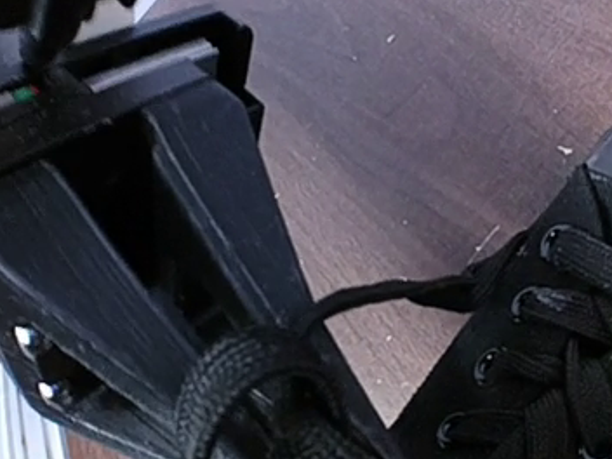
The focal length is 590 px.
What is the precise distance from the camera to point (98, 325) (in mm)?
82

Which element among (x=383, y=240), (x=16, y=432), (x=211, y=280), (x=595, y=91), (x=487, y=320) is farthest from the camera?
(x=16, y=432)

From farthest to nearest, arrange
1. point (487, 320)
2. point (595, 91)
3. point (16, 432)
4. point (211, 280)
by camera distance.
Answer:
point (16, 432)
point (595, 91)
point (487, 320)
point (211, 280)

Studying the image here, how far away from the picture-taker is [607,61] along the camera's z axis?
0.186 m

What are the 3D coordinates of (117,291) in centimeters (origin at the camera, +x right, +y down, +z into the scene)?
(-2.8, 0.9, 8.6)

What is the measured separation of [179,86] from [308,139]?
17.6 cm

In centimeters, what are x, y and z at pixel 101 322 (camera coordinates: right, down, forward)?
(-3.0, 1.4, 8.3)

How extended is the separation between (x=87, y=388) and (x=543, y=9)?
215mm

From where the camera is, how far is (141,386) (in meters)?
0.082

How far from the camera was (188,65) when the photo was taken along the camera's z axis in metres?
0.115

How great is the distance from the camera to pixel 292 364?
83 millimetres

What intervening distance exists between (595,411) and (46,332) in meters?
0.101

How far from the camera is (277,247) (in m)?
0.100

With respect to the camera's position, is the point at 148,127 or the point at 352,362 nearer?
the point at 148,127

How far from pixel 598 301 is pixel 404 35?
192 millimetres

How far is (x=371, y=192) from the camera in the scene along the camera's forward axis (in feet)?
0.781

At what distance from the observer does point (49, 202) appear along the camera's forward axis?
3.41 inches

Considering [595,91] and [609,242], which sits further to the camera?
[595,91]

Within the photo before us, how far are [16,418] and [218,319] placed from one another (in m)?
0.349

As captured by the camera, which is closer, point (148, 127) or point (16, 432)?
point (148, 127)

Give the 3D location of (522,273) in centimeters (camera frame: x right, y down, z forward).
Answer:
(5.0, 1.1, 13.0)

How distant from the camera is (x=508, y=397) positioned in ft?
0.387
